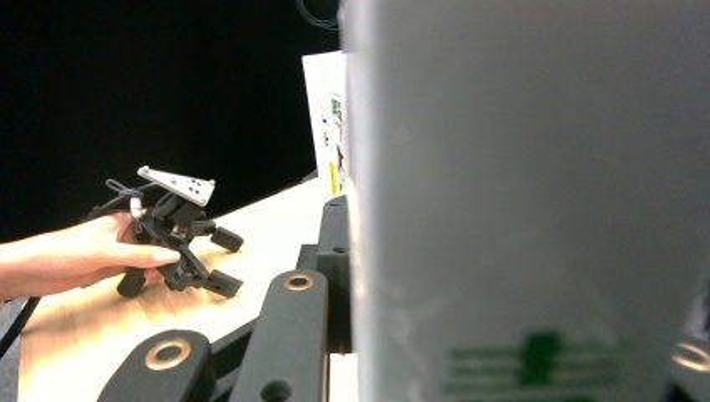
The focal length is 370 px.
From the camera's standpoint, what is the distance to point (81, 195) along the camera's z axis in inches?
46.51

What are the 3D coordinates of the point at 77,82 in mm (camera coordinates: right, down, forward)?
(-825, -353, 1078)

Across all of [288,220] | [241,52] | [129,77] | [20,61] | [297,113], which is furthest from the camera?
[297,113]

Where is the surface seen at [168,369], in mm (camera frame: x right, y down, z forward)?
(-31, 28, 60)

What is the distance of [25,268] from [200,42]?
3.747 feet

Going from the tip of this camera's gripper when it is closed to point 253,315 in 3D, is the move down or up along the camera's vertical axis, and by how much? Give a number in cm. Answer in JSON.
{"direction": "down", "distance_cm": 11.7}

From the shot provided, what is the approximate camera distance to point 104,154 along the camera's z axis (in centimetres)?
118.5

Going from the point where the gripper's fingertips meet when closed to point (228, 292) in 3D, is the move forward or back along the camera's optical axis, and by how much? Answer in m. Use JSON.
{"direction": "forward", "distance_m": 0.294}

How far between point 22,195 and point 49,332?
95.9 cm

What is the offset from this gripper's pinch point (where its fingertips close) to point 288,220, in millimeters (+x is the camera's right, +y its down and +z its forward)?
(-109, 23, 452)

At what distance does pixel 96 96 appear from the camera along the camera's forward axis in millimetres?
1120

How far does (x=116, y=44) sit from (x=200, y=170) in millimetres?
499

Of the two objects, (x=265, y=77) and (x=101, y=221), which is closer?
(x=101, y=221)

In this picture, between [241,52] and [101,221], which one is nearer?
[101,221]

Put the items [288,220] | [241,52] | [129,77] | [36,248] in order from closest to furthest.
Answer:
[36,248] → [288,220] → [129,77] → [241,52]

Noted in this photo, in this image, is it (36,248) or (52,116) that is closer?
(36,248)

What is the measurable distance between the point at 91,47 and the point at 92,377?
1.100 m

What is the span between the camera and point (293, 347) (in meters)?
0.064

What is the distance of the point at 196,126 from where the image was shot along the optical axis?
1.363 meters

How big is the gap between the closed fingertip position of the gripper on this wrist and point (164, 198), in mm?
369

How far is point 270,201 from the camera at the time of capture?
2.065 ft

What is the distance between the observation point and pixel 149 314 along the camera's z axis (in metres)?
0.410

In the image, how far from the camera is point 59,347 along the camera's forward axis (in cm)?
37.8

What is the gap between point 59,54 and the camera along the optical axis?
1.030 meters

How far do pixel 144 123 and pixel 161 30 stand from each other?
30.7cm

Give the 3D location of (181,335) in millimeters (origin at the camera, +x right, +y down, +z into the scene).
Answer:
(-32, 25, 68)

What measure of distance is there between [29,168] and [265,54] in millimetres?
866
